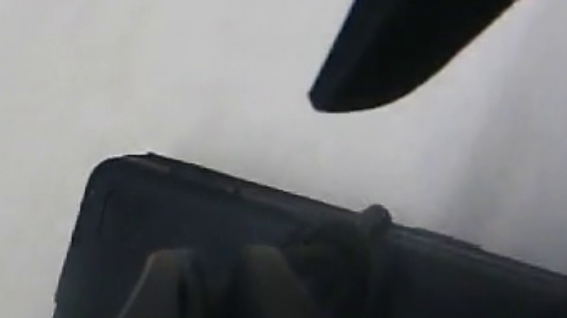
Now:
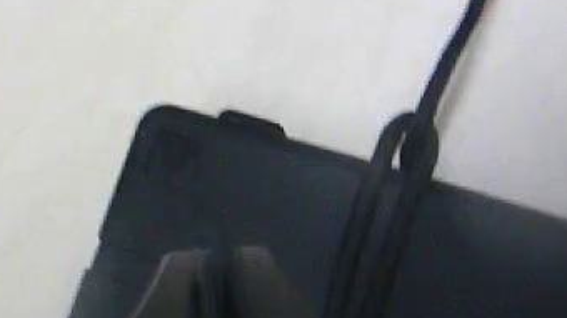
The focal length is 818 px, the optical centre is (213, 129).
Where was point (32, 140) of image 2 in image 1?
[6, 170]
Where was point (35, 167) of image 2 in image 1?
[10, 195]
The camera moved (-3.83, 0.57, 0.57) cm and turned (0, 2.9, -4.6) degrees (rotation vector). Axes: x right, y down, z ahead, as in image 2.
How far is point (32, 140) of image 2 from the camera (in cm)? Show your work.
In image 1: (6, 170)
Lens distortion: small
Without the rotation = (6, 170) rotated by (0, -2.9, 4.6) degrees = (-41, 152)
Parallax in x = -41 − 32 = -73 px
Pixels from centre = -41 − 213 = -254 px
Depth = (focal length × move right − pixels from centre × move ahead) ÷ parallax = (818 × (-3.83) − (-254) × 0.57) ÷ (-73) = (-3132.94 − (-144.78)) ÷ (-73) = -2988.16 ÷ (-73) = 40.9 cm
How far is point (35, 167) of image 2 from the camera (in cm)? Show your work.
In image 1: (10, 195)
Lens distortion: small
Without the rotation = (10, 195) rotated by (0, -2.9, 4.6) degrees = (-39, 178)
Parallax in x = -39 − 35 = -74 px
Pixels from centre = -39 − 213 = -252 px
Depth = (focal length × move right − pixels from centre × move ahead) ÷ parallax = (818 × (-3.83) − (-252) × 0.57) ÷ (-74) = (-3132.94 − (-143.64)) ÷ (-74) = -2989.3 ÷ (-74) = 40.4 cm
